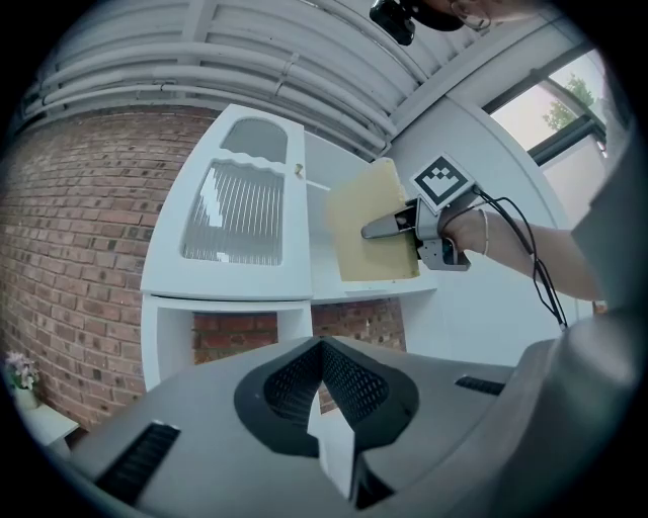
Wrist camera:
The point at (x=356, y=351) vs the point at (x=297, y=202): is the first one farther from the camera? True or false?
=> False.
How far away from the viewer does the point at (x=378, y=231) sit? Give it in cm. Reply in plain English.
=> That's 24.8 cm.
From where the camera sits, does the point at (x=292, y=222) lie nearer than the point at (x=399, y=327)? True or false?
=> True.
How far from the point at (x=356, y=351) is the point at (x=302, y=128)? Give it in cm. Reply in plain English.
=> ~69.8 cm
